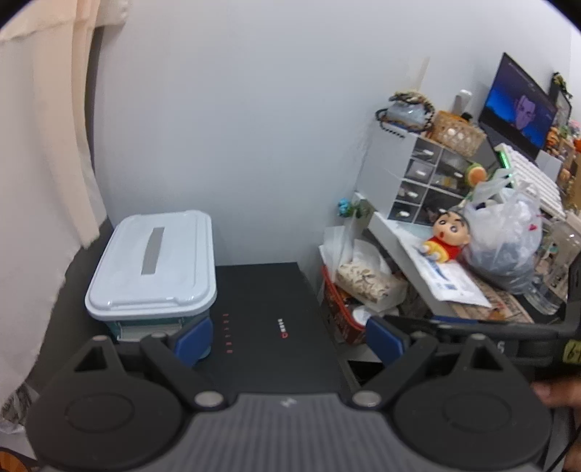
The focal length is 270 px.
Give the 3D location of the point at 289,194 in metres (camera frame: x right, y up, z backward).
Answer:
(-0.001, 0.147, -0.624)

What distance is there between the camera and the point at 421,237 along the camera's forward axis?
0.489 m

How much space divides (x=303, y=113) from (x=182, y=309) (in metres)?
0.454

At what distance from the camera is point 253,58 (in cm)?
42.7

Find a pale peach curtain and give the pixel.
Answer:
(40, 145)

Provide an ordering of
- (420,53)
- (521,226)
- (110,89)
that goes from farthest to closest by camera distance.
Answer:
(420,53) → (110,89) → (521,226)

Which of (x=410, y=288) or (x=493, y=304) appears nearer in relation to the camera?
(x=493, y=304)

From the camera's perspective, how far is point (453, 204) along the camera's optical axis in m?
0.526

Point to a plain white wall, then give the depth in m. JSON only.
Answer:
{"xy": [254, 127], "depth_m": 0.518}

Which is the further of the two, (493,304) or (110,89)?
(110,89)

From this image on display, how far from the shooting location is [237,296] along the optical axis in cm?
57.8

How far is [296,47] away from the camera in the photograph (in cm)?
42.7

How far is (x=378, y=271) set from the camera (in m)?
0.518

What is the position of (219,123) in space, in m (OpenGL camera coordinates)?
(-0.148, 0.277, -0.497)

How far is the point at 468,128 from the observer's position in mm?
413

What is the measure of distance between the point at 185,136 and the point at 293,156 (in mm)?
242

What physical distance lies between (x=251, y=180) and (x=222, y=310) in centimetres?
29.3

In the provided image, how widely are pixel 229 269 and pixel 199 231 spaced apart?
0.191 meters

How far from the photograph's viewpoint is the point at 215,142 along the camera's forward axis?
1.703 feet

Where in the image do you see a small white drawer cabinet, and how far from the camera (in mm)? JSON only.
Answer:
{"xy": [410, 174], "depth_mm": 471}
